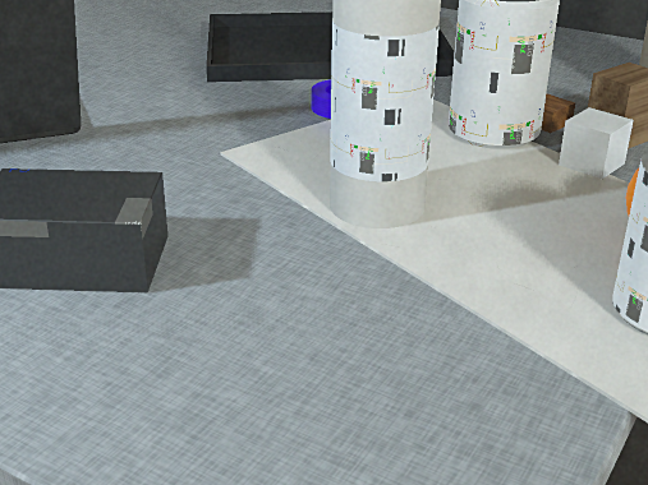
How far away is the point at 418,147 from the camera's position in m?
0.689

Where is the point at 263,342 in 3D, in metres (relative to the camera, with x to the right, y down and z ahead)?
(-0.038, 0.064, 0.587)

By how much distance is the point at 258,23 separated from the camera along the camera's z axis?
1.149 metres

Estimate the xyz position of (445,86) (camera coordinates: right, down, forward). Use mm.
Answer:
(127, -165, 984)

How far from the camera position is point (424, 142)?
0.694 meters

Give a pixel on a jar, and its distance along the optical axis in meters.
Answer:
[502, 54], 0.791 meters

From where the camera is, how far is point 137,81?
99.1cm

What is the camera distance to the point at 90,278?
63.0 centimetres

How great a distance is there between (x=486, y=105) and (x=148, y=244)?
0.342 m

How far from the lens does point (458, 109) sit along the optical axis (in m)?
0.840

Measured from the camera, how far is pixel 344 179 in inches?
27.68

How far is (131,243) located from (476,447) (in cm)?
26.2

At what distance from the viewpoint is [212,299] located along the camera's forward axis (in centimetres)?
62.9

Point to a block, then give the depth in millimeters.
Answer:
(594, 142), 781 millimeters

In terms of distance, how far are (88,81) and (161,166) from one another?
0.778ft
